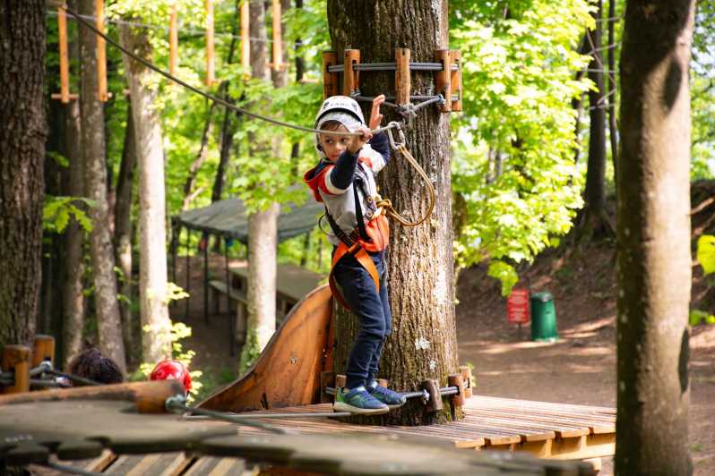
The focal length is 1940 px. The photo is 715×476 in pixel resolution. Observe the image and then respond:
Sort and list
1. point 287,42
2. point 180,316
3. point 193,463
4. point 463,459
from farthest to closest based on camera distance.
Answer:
point 180,316
point 287,42
point 193,463
point 463,459

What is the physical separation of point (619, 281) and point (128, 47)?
2434cm

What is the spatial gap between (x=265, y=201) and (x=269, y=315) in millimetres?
5121

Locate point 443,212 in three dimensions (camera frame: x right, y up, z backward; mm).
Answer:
(489, 144, -10984)

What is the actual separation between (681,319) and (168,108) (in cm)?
2804

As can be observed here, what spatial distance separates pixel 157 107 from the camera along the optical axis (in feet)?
97.1

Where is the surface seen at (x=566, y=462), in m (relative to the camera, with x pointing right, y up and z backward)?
(0.57, -0.61, -5.31)

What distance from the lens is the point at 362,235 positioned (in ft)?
32.4

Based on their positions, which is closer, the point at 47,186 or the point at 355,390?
the point at 355,390

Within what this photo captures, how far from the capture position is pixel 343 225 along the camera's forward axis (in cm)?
987

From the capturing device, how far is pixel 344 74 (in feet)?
34.7

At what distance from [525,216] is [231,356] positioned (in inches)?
663

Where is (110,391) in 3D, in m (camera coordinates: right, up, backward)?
(-0.85, -0.53, -6.73)

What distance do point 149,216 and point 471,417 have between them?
1914 cm

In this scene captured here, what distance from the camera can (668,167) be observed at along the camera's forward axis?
645 cm

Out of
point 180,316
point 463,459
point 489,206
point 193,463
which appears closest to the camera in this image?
point 463,459

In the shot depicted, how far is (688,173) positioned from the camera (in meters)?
6.63

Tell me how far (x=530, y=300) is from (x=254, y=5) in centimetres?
816

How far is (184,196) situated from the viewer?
54844 millimetres

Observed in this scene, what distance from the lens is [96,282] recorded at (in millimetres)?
31719

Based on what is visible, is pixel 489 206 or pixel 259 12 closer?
pixel 489 206

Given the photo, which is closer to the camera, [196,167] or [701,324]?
[701,324]

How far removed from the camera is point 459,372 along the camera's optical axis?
11055 millimetres
